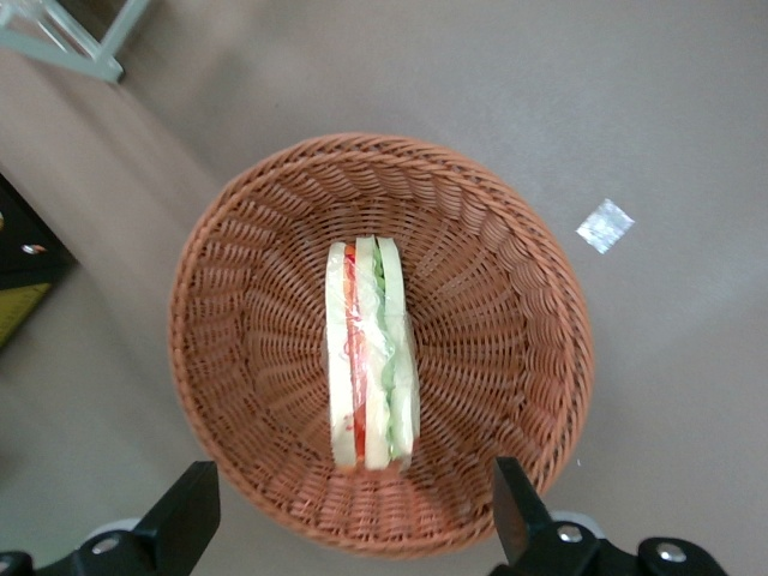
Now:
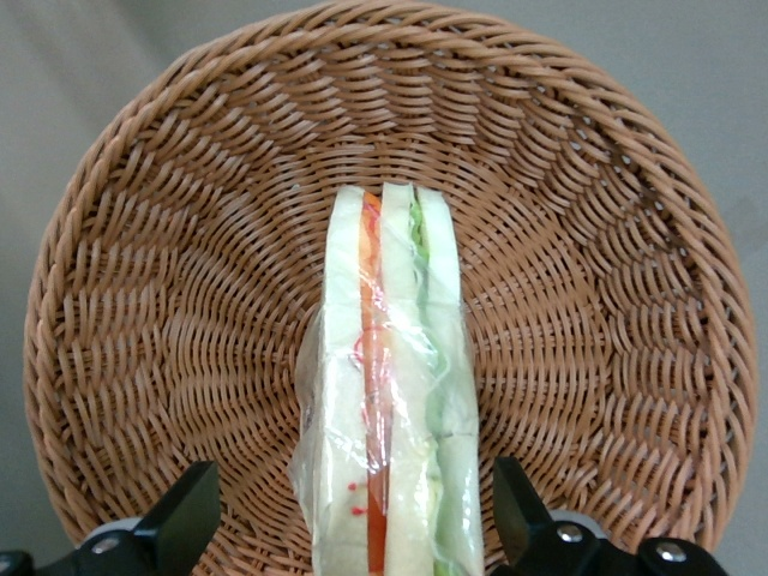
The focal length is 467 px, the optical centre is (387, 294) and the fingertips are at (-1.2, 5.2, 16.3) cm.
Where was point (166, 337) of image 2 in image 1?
[245, 346]
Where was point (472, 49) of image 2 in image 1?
[388, 160]
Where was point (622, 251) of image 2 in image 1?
[512, 257]
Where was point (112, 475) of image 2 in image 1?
[231, 432]
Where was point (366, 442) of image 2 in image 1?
[351, 395]
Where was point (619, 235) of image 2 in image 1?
[508, 249]
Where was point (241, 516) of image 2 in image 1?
[310, 449]
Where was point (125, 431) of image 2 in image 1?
[233, 406]
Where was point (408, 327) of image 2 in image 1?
[372, 331]
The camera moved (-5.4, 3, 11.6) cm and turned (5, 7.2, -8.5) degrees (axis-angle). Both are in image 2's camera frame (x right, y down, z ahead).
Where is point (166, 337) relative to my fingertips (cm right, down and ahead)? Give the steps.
Same point in image 1: (245, 346)
Lens distortion: small
Without the rotation = (245, 346) rotated by (-5, -7.2, 8.5) degrees = (166, 364)
Parallax in y = 364 - 337 = 27 px
Pixels from centre = 364 - 294 = 70 px
Depth = (focal length * move down - pixels from centre * move ahead) / parallax = (467 * 3 - 70 * 11.6) / 27 = (1401 - 812) / 27 = 589 / 27 = 21.8 cm
Right of the camera = (x - centre x) * depth / focal length = (166 - 387) * 21.8 / 467 = -10.3 cm
Down from the camera = (y - centre y) * depth / focal length = (337 - 294) * 21.8 / 467 = 2.0 cm
Offset = (right, down, depth) - fingertips = (-10.3, 2.0, 21.8) - (-1.2, 5.2, 16.3) = (-9.1, -3.2, 5.5) cm
Between the fingers? no
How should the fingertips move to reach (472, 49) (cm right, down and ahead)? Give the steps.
Same point in image 1: (388, 160)
Lens distortion: small
Without the rotation = (388, 160) rotated by (-5, -7.2, 8.5) degrees = (346, 200)
Parallax in y = 200 - 49 = 151 px
Pixels from centre = 200 - 294 = -94 px
Depth = (focal length * move down - pixels from centre * move ahead) / parallax = (467 * 3 - (-94) * 11.6) / 151 = (1401 - (-1090.4)) / 151 = 2491.4 / 151 = 16.5 cm
Right of the camera = (x - centre x) * depth / focal length = (472 - 387) * 16.5 / 467 = 3.0 cm
Down from the camera = (y - centre y) * depth / focal length = (49 - 294) * 16.5 / 467 = -8.7 cm
Offset = (right, down, depth) - fingertips = (3.0, -8.7, 16.5) - (-1.2, 5.2, 16.3) = (4.2, -13.9, 0.2) cm
Between the fingers? no
